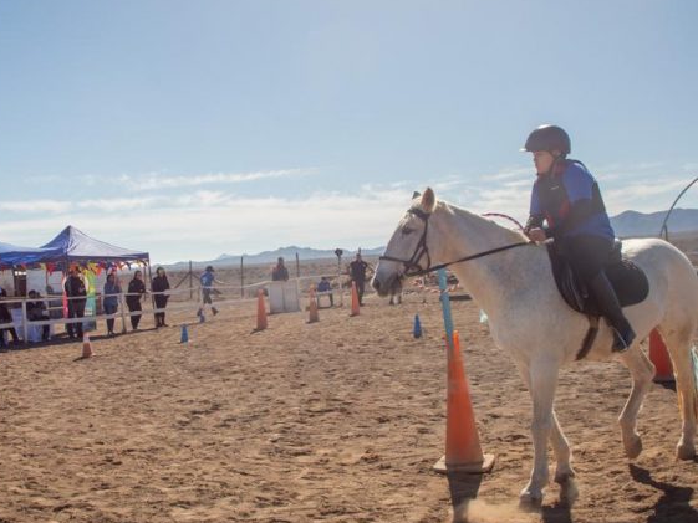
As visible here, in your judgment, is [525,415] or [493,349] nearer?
[525,415]

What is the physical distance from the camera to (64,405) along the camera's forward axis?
9.87 metres

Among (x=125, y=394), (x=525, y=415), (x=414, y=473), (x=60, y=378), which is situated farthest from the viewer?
(x=60, y=378)

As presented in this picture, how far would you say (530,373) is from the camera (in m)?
5.37

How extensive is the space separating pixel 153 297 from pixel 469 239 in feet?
85.6

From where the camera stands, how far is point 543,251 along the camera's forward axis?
568 centimetres

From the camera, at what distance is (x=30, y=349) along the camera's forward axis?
1890cm

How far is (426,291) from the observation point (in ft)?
98.2

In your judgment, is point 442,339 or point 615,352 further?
point 442,339

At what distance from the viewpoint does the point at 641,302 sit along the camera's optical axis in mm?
5836

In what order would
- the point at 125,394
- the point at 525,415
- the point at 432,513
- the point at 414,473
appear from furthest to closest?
the point at 125,394, the point at 525,415, the point at 414,473, the point at 432,513

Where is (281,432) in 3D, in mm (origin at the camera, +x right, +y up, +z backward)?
(-773, -1968, -7744)

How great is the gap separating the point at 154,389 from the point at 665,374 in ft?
25.1

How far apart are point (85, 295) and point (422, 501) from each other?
65.6 ft

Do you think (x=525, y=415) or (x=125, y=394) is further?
(x=125, y=394)

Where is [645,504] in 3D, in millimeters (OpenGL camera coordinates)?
(2106, -1741, -4942)

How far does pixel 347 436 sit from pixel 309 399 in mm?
2146

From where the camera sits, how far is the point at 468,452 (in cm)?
597

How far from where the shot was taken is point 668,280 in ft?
21.0

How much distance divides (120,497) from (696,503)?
438 centimetres

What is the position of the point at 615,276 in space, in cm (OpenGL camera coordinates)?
(217, -12, -565)

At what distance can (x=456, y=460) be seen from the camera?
19.6 feet

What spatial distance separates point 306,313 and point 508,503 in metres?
21.1
